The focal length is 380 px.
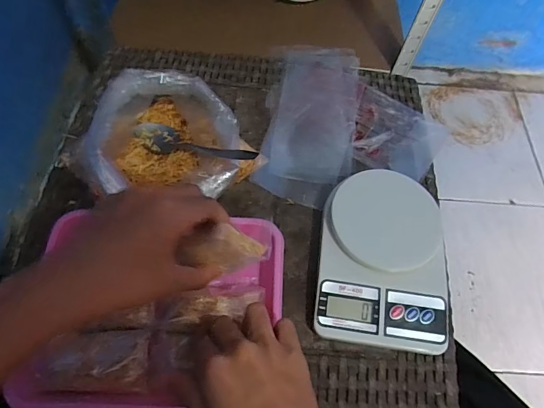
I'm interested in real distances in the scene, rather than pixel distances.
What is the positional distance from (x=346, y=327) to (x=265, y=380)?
14.2cm

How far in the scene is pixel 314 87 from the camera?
495mm

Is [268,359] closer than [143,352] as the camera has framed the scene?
Yes

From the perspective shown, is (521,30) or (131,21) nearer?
(131,21)

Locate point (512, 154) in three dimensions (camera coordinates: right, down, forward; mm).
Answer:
(637, -132, 1017)

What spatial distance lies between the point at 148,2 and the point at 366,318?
2.635ft

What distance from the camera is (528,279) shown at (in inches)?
33.65

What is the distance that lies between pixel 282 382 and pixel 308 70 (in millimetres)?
391

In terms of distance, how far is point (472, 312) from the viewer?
0.823m

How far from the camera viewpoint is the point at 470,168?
969 millimetres

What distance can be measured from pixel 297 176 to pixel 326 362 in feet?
0.664

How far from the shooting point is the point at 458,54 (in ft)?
3.593

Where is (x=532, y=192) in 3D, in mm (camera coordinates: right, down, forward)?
(657, -29, 970)

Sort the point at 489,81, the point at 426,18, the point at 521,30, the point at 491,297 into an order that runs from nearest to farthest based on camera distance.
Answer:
the point at 426,18
the point at 491,297
the point at 521,30
the point at 489,81

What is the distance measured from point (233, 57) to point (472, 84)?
0.895m

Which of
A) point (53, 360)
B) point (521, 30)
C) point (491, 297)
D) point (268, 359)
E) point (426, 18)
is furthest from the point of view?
point (521, 30)

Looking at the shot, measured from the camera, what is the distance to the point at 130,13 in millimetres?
838

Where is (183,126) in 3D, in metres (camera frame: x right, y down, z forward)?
(-0.102, -0.090, 0.445)

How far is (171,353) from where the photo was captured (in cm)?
33.5

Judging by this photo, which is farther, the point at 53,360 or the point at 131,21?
the point at 131,21

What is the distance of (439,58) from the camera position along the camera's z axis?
1.101 metres

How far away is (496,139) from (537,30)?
30.3cm

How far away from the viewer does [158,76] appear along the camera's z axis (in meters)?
0.390
